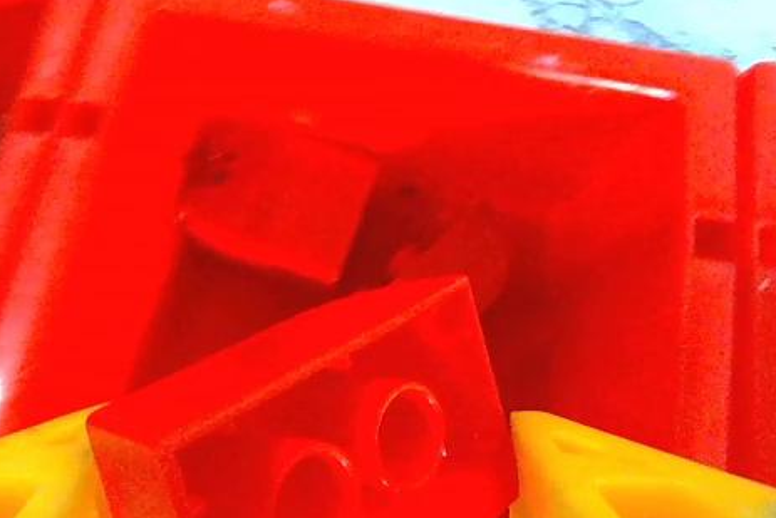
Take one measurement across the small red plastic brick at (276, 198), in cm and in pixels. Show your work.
Actual size: about 4.4 cm
Edge pixels: (190, 170), (357, 225)
Size in pixels = sqrt((357 - 190)^2 + (225 - 170)^2) = 176 px
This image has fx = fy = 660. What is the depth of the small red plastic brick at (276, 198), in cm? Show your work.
Depth = focal length * actual size / size in pixels = 660 * 4.4 / 176 = 16.5 cm
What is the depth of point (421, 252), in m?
0.184
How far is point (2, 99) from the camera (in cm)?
18.6
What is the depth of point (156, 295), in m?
0.163
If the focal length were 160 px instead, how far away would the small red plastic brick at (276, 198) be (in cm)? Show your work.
Depth = focal length * actual size / size in pixels = 160 * 4.4 / 176 = 4.0 cm
